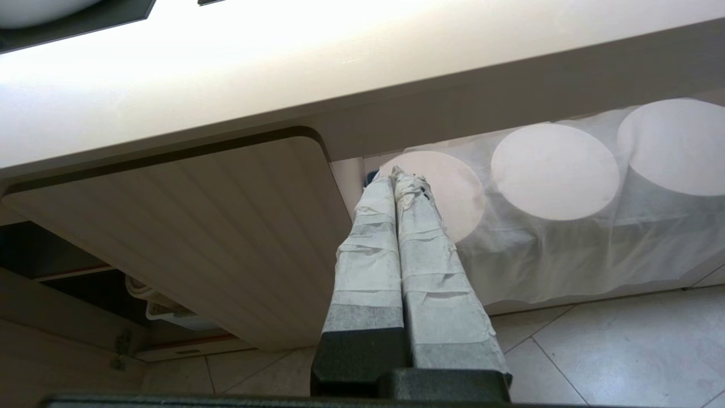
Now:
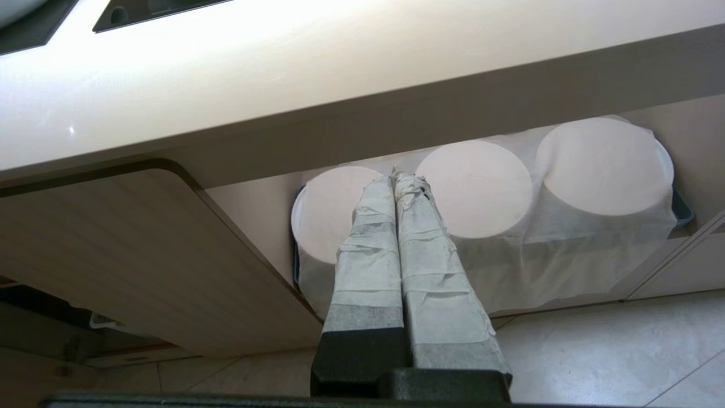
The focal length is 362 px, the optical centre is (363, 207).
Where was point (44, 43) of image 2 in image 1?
[145, 16]
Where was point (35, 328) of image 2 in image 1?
[91, 320]
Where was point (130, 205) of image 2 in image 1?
[256, 179]
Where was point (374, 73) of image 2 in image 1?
[546, 33]
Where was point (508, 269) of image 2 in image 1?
[593, 253]
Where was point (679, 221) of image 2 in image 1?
out of view
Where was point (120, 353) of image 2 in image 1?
[170, 346]
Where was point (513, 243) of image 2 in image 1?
[603, 225]
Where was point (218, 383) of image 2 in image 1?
[271, 376]
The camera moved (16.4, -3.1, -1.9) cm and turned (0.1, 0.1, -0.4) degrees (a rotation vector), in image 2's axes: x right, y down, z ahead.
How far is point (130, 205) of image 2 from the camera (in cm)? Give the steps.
Same point in image 1: (256, 179)
Lens distortion: small
Corrected for the turn = (256, 179) rotated by (-0.1, -0.1, 0.4) degrees = (256, 179)
Parallax in x = 256 - 130 = 126 px
Pixels from centre = 256 - 363 = -107 px
Depth = (focal length * move right - pixels from centre * move ahead) / parallax = (362 * 16.4 - (-107) * (-1.9)) / 126 = (5936.8 - 203.3) / 126 = 5733.5 / 126 = 45.5 cm
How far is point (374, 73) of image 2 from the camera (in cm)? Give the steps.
Same point in image 1: (546, 33)
Lens distortion: small
Corrected for the turn = (546, 33) rotated by (-0.1, -0.1, 0.4) degrees = (546, 35)
Parallax in x = 546 - 374 = 172 px
Pixels from centre = 546 - 363 = 183 px
Depth = (focal length * move right - pixels from centre * move ahead) / parallax = (362 * 16.4 - 183 * (-1.9)) / 172 = (5936.8 - (-347.7)) / 172 = 6284.5 / 172 = 36.5 cm
